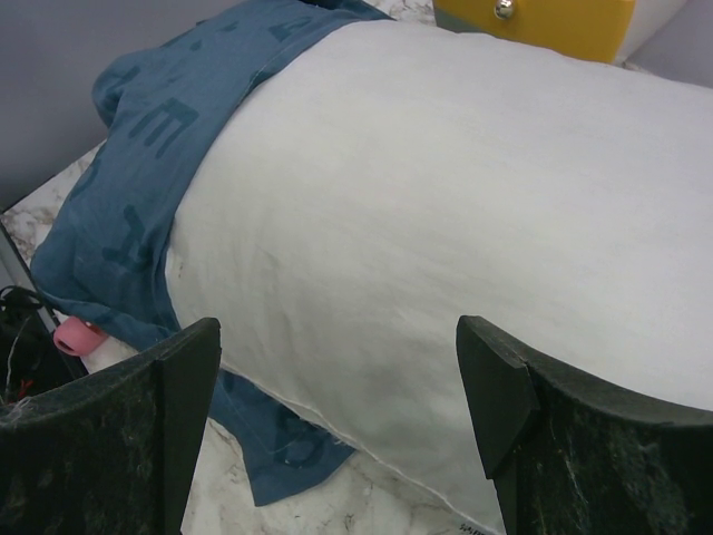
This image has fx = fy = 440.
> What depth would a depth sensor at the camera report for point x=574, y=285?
Somewhere near 192 mm.
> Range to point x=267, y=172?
The camera is 260 mm from point x=267, y=172.
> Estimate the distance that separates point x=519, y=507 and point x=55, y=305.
approx 442 mm
